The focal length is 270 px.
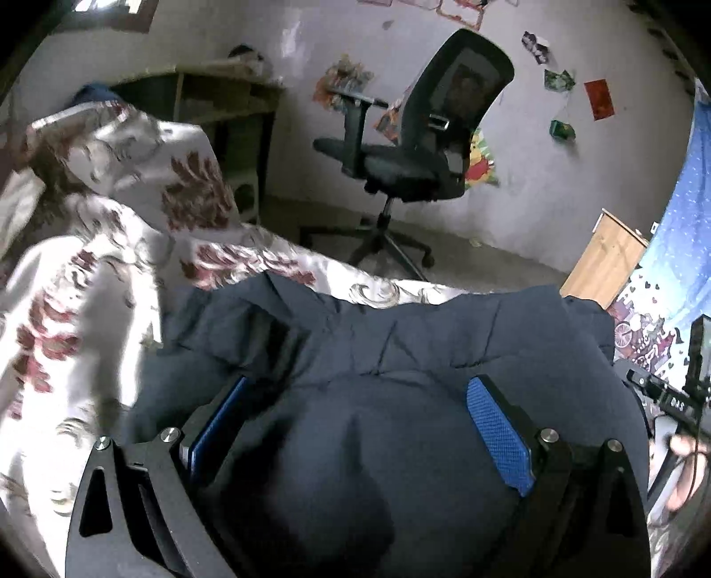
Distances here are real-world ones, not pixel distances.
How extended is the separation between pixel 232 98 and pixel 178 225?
73.4 centimetres

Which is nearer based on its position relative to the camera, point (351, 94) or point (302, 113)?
point (351, 94)

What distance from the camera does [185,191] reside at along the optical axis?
0.950 ft

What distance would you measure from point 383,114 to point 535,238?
4.945 ft

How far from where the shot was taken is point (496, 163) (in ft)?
4.820

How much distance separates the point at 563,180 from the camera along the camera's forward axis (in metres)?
1.479

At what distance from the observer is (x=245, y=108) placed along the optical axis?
31.05 inches

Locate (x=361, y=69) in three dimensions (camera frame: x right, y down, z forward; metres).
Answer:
(0.025, -1.279, 1.116)

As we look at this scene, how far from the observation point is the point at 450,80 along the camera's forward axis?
54.8cm

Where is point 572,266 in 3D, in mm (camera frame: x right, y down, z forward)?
(2049, -311, 1976)

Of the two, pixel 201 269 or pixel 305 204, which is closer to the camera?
pixel 201 269

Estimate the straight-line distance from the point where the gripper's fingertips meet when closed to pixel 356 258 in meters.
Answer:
0.926

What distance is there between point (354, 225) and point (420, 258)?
43.0 cm

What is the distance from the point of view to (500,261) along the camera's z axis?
67.56 inches

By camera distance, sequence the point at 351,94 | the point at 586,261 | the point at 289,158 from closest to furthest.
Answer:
the point at 351,94
the point at 586,261
the point at 289,158

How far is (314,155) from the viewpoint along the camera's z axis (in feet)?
4.776

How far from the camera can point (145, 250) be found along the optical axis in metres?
0.200

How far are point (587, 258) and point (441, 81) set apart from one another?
118.0 cm

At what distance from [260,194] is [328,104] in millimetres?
687

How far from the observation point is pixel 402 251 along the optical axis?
1.074 meters

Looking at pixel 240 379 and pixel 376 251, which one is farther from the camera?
pixel 376 251

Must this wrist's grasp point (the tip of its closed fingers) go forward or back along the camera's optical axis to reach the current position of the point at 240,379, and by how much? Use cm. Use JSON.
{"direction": "back", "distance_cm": 2.8}

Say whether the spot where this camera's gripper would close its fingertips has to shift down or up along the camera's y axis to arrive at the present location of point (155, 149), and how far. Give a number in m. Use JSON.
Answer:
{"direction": "up", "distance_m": 0.222}

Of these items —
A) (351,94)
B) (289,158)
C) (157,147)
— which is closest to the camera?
(157,147)

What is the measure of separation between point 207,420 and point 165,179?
1.056ft

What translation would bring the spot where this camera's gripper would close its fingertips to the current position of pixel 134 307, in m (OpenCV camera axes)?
(-0.209, -0.027, 0.062)

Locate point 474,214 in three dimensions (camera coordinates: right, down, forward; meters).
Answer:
(0.824, -0.592, 1.713)
